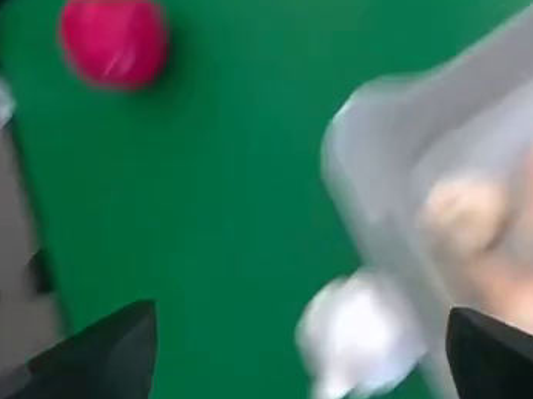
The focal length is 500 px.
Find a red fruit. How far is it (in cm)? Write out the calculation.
Position in the image: (113, 25)
Opposite edges: (60, 40), (167, 40)
Apparent span = 167 - 60 = 107 px
Actual span ≈ 6.6 cm
Distance = focal length · actual span / apparent span = 500 · 6.6 / 107 = 30.8 cm
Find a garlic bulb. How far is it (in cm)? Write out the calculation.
Position in the image: (465, 210)
Opposite edges: (438, 181), (497, 235)
Apparent span = √((497 - 438)² + (235 - 181)²) = 80 px
Actual span ≈ 3.4 cm
Distance = focal length · actual span / apparent span = 500 · 3.4 / 80 = 21.2 cm
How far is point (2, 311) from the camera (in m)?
1.91
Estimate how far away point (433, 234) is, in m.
0.23
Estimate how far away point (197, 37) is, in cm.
34.1
